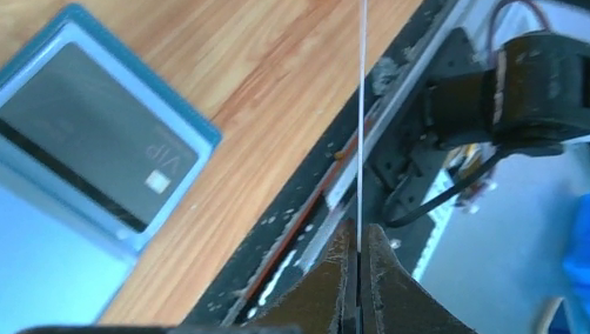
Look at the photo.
If you measured from the camera, how much farther would the spot at [324, 81] be than the spot at [188, 134]? No need to be exact.
=> About 3 inches.
Looking at this photo, what's the depth of the spot at [414, 200]? No need to be exact.
=> About 17 inches.
Which is closer to the camera if you compare the spot at [329, 160] and the spot at [574, 301]?
=> The spot at [329, 160].
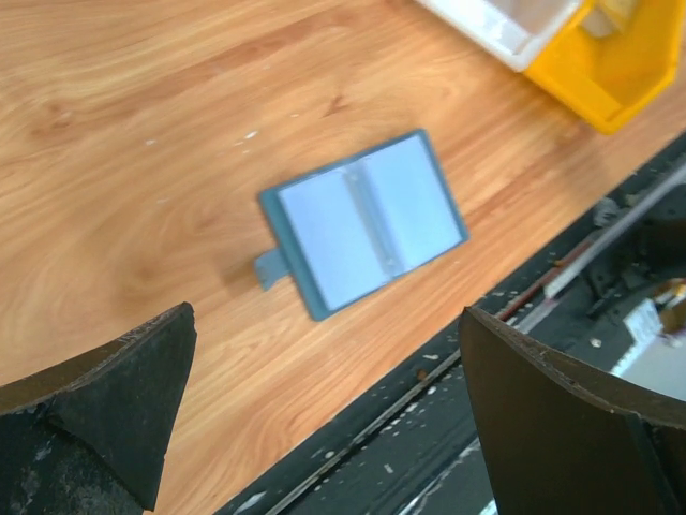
Looking at this photo, what's the depth of the spot at [199, 107]? No need to be exact.
=> About 13 inches.
Which is closer to the camera if you compare the spot at [377, 128] and the spot at [147, 454]?
=> The spot at [147, 454].
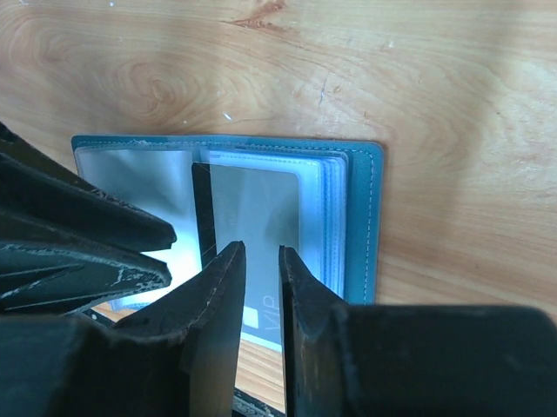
Looking at this photo, what's the depth of the spot at [477, 154]? No need to be exact.
=> About 5 inches.
Which is closer to the camera if you compare the spot at [95, 117] and the spot at [10, 108]?
=> The spot at [95, 117].
